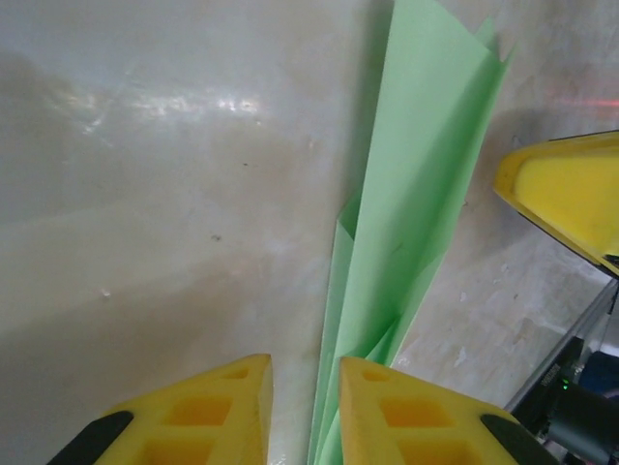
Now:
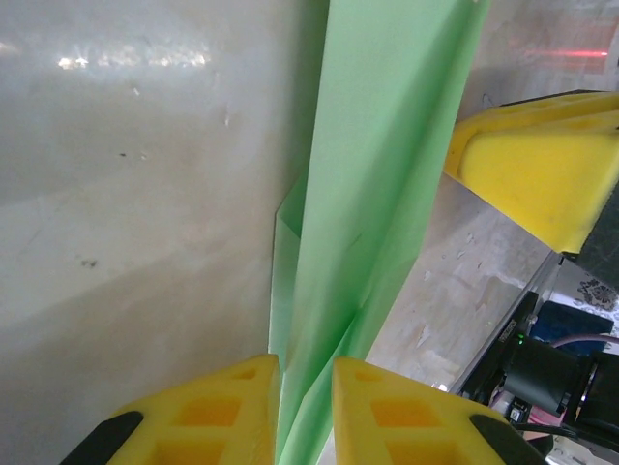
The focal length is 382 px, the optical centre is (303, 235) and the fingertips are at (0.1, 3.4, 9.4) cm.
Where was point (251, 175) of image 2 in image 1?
[323, 186]
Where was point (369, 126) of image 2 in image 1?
[413, 155]
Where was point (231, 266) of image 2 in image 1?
[303, 257]
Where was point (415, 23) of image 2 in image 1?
[450, 79]
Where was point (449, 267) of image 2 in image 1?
[484, 293]
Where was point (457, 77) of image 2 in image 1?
[483, 121]
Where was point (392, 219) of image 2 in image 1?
[431, 234]
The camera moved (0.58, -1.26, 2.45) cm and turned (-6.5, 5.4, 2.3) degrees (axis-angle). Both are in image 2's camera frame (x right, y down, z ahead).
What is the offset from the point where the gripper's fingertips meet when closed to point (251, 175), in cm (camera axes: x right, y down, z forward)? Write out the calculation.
In image 1: (323, 186)
Lens distortion: small
Corrected for the turn = (323, 186) rotated by (6.5, -5.4, -2.3) degrees = (284, 141)
Parallax in y = 141 − 175 = -34 px
Pixels from centre = 141 − 235 = -94 px
Depth = (focal length × move down − pixels from centre × move ahead) ÷ parallax = (382 × (-1.26) − (-94) × 2.45) ÷ (-34) = (-481.32 − (-230.3)) ÷ (-34) = -251.02 ÷ (-34) = 7.4 cm
Right of the camera = (x − centre x) × depth ÷ focal length = (251 − 303) × 7.4 ÷ 382 = -1.0 cm
Down from the camera = (y − centre y) × depth ÷ focal length = (175 − 235) × 7.4 ÷ 382 = -1.2 cm
Offset = (right, down, depth) − fingertips = (-1.0, -1.2, 7.4) − (0.1, 3.4, 9.4) = (-1.1, -4.6, -2.0) cm
Between the fingers? no
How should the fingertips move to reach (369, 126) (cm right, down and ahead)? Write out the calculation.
In image 1: (413, 155)
Lens distortion: small
Corrected for the turn = (413, 155) rotated by (6.5, -5.4, -2.3) degrees = (374, 107)
Parallax in y = 107 − 126 = -19 px
Pixels from centre = 107 − 235 = -128 px
Depth = (focal length × move down − pixels from centre × move ahead) ÷ parallax = (382 × (-1.26) − (-128) × 2.45) ÷ (-19) = (-481.32 − (-313.6)) ÷ (-19) = -167.72 ÷ (-19) = 8.8 cm
Right of the camera = (x − centre x) × depth ÷ focal length = (369 − 303) × 8.8 ÷ 382 = 1.5 cm
Down from the camera = (y − centre y) × depth ÷ focal length = (126 − 235) × 8.8 ÷ 382 = -2.5 cm
Offset = (right, down, depth) − fingertips = (1.5, -2.5, 8.8) − (0.1, 3.4, 9.4) = (1.4, -5.9, -0.6) cm
Between the fingers? no
